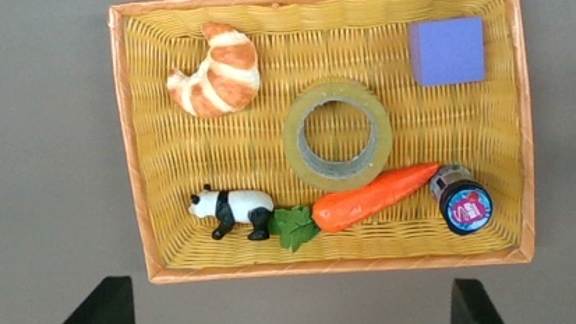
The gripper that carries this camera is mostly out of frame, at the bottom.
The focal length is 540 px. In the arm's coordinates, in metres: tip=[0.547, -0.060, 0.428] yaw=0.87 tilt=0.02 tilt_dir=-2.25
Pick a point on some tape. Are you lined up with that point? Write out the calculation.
Tape: at (297, 137)
Where the gripper would land: (324, 128)
Gap right in the picture ≈ -0.026 m
Gap up in the picture ≈ -0.003 m
Picture right, in the arm's axes = (cos(yaw), sin(yaw)) = (cos(0.87), sin(0.87)) = (0.645, 0.764)
Picture up, in the arm's axes = (-sin(yaw), cos(yaw)) = (-0.764, 0.645)
Move = gap right * picture right + gap up * picture up = -0.026 * (0.645, 0.764) + (-0.003) * (-0.764, 0.645) = (-0.014, -0.022) m
New position = tip + move = (0.547, -0.060) + (-0.014, -0.022) = (0.533, -0.082) m
Distance to move = sqrt((-0.014)^2 + (-0.022)^2) = 0.026 m
Lined up (within 0.02 m)? 0.026 >= 0.02, so no
